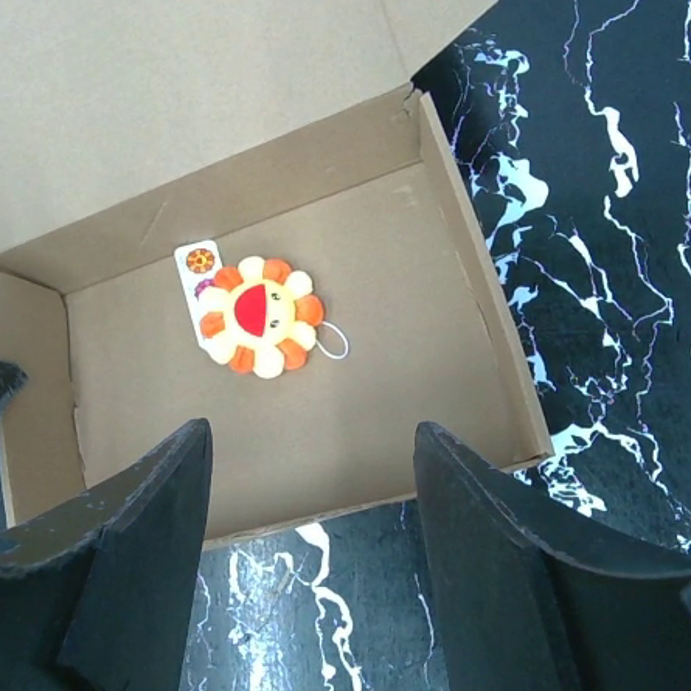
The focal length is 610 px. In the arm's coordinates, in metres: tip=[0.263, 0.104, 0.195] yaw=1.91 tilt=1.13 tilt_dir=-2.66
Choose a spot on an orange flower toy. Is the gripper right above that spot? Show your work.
Orange flower toy: at (261, 308)
Spot straight below the gripper: (418, 472)
Gap right in the image ≈ -0.077 m
Gap up in the image ≈ 0.089 m
Image right, in the arm's axes = (cos(yaw), sin(yaw)) = (cos(1.91), sin(1.91)) = (-0.333, 0.943)
Image up, in the arm's axes = (-sin(yaw), cos(yaw)) = (-0.943, -0.333)
Move = gap right · image right + gap up · image up = -0.077 · (-0.333, 0.943) + 0.089 · (-0.943, -0.333) = (-0.058, -0.102) m
New position = tip + move = (0.263, 0.104) + (-0.058, -0.102) = (0.205, 0.002) m
Distance to move = √((-0.058)² + (-0.102)²) = 0.117 m
Lined up (within 0.02 m)? 0.117 ≥ 0.02, so no
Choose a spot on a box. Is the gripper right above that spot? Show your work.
Box: at (72, 129)
Spot straight below the gripper: (418, 472)
Gap right in the image ≈ -0.167 m
Gap up in the image ≈ 0.183 m
Image right, in the arm's axes = (cos(yaw), sin(yaw)) = (cos(1.91), sin(1.91)) = (-0.333, 0.943)
Image up, in the arm's axes = (-sin(yaw), cos(yaw)) = (-0.943, -0.333)
Move = gap right · image right + gap up · image up = -0.167 · (-0.333, 0.943) + 0.183 · (-0.943, -0.333) = (-0.117, -0.218) m
New position = tip + move = (0.263, 0.104) + (-0.117, -0.218) = (0.146, -0.114) m
Distance to move = √((-0.117)² + (-0.218)²) = 0.247 m
Lined up (within 0.02 m)? 0.247 ≥ 0.02, so no
